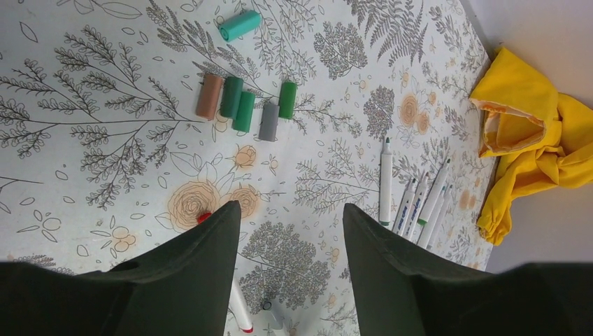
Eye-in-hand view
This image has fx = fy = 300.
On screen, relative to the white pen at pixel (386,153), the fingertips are lower.
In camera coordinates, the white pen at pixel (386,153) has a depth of 35.8 centimetres.
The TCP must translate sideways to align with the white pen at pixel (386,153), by 10.7 centimetres to the right.
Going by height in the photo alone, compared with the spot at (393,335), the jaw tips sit higher.
